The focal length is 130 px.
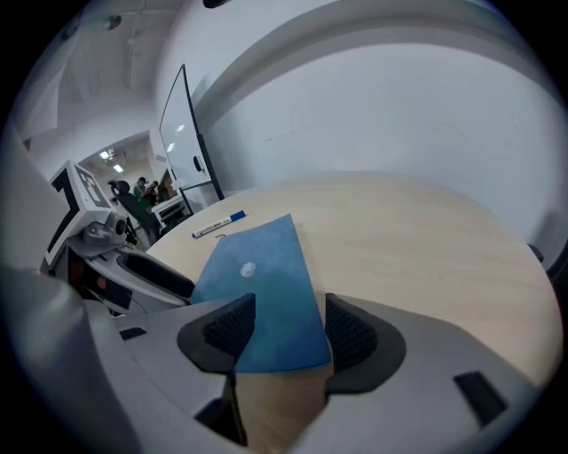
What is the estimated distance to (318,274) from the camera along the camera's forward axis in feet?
0.466

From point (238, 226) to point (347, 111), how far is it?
66.5 cm

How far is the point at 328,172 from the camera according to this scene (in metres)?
0.638

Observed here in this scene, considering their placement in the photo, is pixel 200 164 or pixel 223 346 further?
pixel 200 164

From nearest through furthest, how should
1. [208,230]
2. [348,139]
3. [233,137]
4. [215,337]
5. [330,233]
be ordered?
[215,337]
[330,233]
[208,230]
[348,139]
[233,137]

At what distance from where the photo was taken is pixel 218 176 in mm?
1361

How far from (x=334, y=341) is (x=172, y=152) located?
1.899 meters

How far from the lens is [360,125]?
0.458m

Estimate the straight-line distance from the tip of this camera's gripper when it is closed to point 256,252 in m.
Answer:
0.065

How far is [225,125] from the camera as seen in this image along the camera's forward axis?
0.901 meters

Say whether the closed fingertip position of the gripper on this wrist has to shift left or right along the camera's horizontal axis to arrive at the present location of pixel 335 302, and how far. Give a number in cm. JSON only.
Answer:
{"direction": "right", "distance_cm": 4.0}

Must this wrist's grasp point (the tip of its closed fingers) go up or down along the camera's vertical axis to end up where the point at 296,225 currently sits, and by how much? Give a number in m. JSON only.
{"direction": "up", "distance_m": 0.057}

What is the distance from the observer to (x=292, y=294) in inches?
4.70

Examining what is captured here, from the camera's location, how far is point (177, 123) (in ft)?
2.460

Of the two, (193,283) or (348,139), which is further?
(348,139)

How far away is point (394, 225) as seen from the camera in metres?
0.179

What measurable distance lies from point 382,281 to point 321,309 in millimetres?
67

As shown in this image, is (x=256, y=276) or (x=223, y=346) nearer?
(x=223, y=346)

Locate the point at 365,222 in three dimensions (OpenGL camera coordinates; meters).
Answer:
(0.133, 0.010, -0.206)

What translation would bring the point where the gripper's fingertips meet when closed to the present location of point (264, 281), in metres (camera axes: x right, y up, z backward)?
(-0.017, -0.006, -0.034)

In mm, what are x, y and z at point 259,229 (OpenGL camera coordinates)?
(-49, -2, -242)

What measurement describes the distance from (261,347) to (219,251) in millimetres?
169

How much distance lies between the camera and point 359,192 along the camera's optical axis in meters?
0.324

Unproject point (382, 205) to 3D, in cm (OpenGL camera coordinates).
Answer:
(20.1, 4.7, -24.1)

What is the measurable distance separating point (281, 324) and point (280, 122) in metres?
0.900

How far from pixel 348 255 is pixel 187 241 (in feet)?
1.207

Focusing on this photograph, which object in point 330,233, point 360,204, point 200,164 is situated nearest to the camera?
point 330,233
